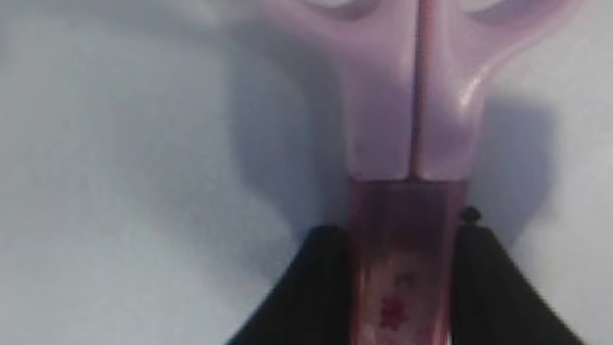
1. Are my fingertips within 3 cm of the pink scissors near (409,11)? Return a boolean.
false
